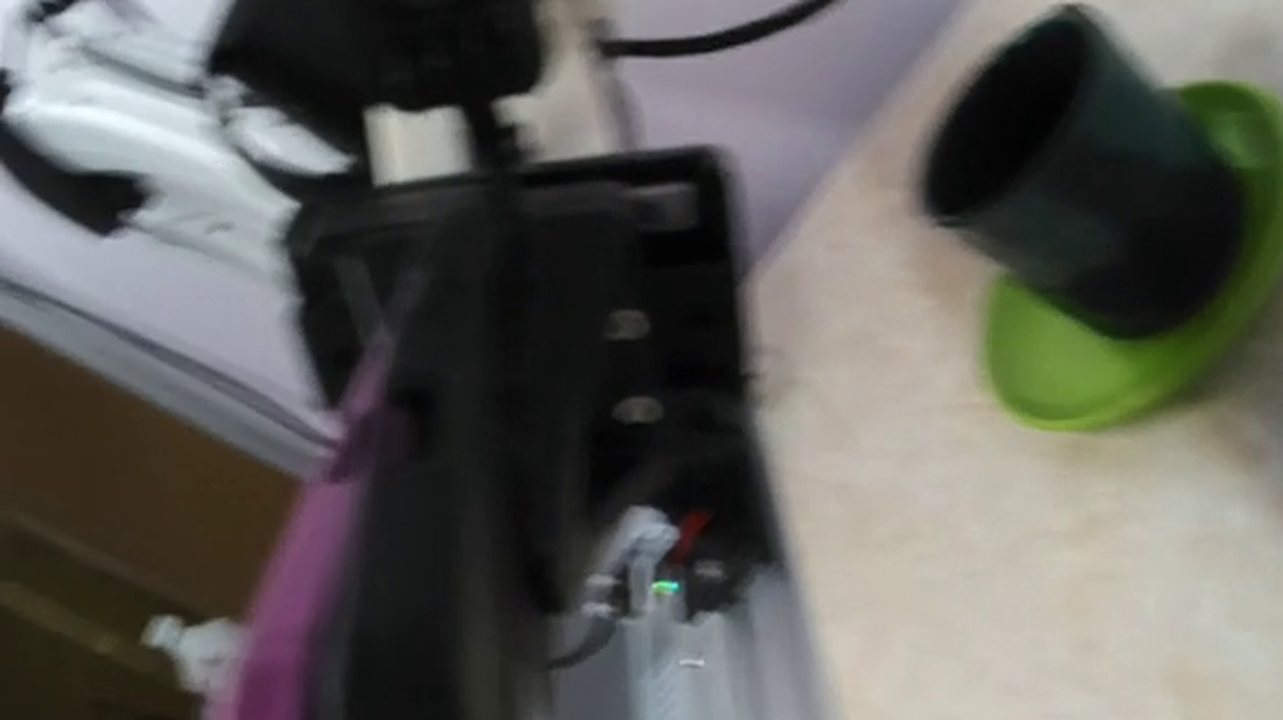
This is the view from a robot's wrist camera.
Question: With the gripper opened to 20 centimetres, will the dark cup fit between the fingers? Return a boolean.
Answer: True

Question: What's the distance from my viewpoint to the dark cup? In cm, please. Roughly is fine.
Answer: 33 centimetres

